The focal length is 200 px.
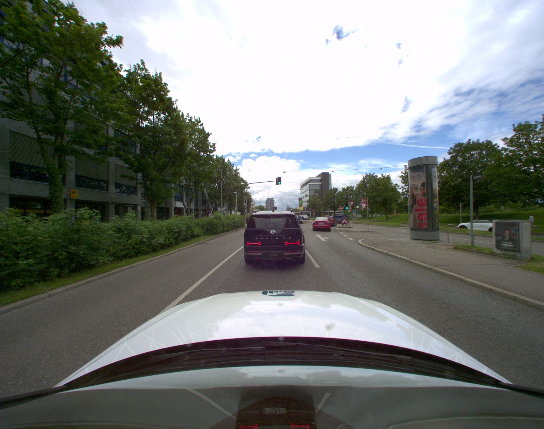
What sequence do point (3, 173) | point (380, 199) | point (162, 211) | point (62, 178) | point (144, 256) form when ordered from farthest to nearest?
1. point (380, 199)
2. point (162, 211)
3. point (3, 173)
4. point (62, 178)
5. point (144, 256)

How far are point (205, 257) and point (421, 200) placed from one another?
1207 cm

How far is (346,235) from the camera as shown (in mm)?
16303

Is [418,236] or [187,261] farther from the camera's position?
[418,236]

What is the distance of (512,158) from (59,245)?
34.3 m

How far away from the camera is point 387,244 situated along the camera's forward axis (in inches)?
385

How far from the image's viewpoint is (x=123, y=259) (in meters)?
7.62

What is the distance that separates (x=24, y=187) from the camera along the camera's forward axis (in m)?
12.4

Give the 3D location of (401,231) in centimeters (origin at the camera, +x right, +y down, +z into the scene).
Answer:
(1352, 199, 2183)

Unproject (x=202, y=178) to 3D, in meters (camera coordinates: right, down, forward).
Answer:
(-10.35, -4.87, 28.69)

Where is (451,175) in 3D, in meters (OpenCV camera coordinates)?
(27.02, -5.80, 31.28)

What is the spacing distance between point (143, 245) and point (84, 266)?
2321 mm

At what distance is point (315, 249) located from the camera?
896 cm

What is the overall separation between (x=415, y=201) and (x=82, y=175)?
24193mm

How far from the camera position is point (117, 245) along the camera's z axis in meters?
7.36

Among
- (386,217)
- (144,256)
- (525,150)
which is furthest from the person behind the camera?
(386,217)

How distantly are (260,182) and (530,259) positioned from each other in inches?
940

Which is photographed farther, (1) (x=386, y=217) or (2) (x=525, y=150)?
(1) (x=386, y=217)

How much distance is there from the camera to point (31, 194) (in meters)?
12.8

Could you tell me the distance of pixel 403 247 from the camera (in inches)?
340

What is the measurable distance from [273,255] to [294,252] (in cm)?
57

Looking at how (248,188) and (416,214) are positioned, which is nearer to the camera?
(416,214)

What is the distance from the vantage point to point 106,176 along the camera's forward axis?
18584 millimetres
